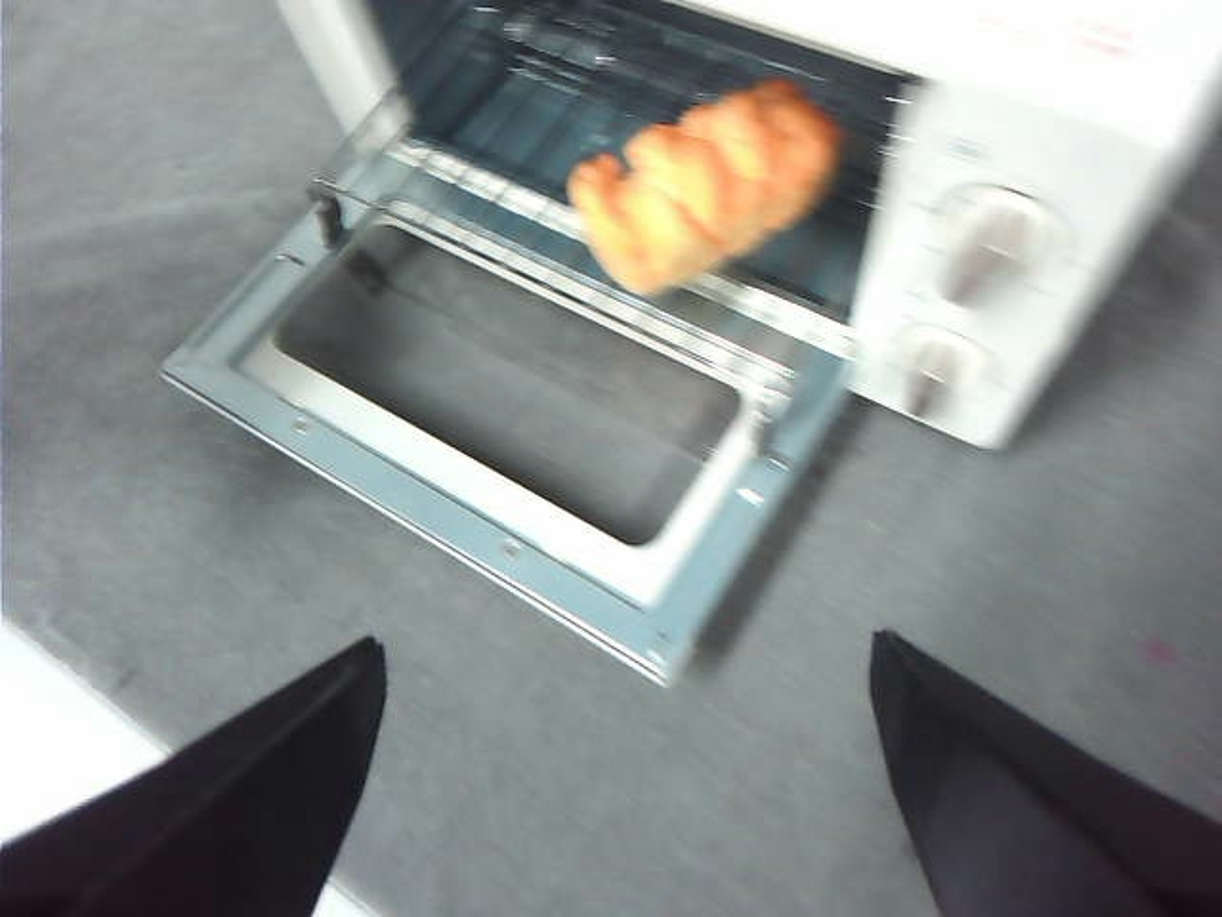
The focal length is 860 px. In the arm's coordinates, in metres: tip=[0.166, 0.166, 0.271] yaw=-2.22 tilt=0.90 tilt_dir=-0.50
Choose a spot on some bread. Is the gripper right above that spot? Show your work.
Bread: at (707, 176)
Going straight down, the gripper lands at: (732, 847)
Offset right in the picture ≈ 0.009 m (measured parallel to the ground, though from here the point appears left of the landing spot)
Offset up in the picture ≈ 0.228 m
Picture right, in the arm's axes = (cos(yaw), sin(yaw)) = (cos(-2.22), sin(-2.22)) = (-0.605, -0.797)
Picture up, in the arm's axes = (-sin(yaw), cos(yaw)) = (0.797, -0.605)
Move = offset right · picture right + offset up · picture up = 0.009 · (-0.605, -0.797) + 0.228 · (0.797, -0.605) = (0.176, -0.145) m
Target = tip + move = (0.166, 0.166) + (0.176, -0.145) = (0.342, 0.021) m
Distance to move = √(0.176² + (-0.145)²) = 0.228 m
Lined up (within 0.02 m)? 0.228 ≥ 0.02, so no
